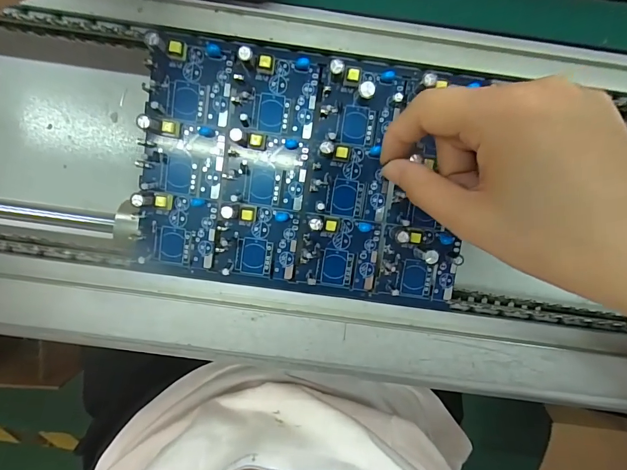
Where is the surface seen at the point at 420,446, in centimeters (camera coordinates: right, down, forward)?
(8.2, 16.2, 29.4)

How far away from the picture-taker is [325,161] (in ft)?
0.740

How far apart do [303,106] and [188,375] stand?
0.251m

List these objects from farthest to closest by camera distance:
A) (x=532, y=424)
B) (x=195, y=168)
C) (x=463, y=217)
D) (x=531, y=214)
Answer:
1. (x=532, y=424)
2. (x=195, y=168)
3. (x=463, y=217)
4. (x=531, y=214)

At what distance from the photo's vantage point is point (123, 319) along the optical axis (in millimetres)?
226

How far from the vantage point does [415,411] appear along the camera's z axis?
0.352 metres

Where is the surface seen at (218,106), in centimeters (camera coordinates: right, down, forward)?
(-5.4, -7.4, 22.1)

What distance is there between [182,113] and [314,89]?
77mm

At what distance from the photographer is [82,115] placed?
12.67 inches

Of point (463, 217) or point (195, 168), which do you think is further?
point (195, 168)

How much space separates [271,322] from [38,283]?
141 millimetres

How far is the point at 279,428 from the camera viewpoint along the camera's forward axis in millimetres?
263

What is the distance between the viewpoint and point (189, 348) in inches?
8.88

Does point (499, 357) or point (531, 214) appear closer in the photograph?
point (531, 214)

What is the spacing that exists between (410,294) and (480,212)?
3.42 inches

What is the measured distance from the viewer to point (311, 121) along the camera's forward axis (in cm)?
22.2

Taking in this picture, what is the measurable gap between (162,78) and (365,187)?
131 mm

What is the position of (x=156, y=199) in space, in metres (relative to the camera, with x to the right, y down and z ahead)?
(-0.089, -0.020, 0.217)

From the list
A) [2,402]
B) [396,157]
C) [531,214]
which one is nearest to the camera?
[531,214]

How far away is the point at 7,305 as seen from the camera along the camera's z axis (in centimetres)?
23.0

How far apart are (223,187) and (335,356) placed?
0.120 metres

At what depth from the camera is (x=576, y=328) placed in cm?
23.2

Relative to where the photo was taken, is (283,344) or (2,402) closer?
(283,344)
